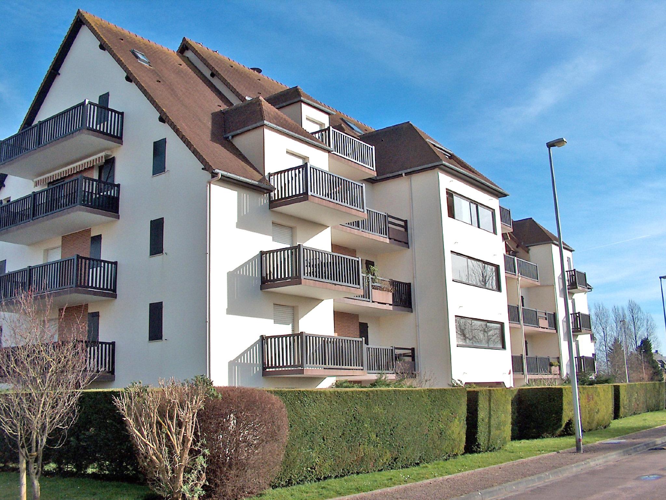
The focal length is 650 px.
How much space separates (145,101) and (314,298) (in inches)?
339

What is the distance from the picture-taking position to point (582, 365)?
147 feet

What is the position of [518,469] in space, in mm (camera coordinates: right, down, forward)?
(4546, 5375, 16000)

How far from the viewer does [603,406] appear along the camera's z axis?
27.9 m

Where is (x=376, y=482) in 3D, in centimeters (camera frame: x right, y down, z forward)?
(93, 496, 1395)

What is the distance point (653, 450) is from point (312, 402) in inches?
514

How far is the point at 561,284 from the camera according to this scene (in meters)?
43.5

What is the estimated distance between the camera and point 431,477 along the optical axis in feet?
49.1

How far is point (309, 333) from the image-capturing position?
21375 millimetres

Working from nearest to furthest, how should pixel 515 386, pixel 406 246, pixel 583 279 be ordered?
pixel 406 246
pixel 515 386
pixel 583 279

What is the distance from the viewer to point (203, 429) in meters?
11.5

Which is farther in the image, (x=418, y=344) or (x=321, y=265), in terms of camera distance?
(x=418, y=344)

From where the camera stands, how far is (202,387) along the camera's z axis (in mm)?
11672

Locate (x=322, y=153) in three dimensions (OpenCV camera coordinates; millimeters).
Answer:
(-401, -3539, 24047)

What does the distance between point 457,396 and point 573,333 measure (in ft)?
91.7

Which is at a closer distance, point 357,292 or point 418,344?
point 357,292

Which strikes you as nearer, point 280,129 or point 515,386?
point 280,129

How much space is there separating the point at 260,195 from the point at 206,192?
2.12m

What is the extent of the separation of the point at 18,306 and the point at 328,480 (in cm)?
925

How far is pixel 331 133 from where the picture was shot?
25500 mm

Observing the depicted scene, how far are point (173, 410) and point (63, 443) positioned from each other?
3.95m

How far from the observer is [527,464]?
55.3 feet

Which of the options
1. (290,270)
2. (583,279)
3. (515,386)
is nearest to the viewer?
(290,270)
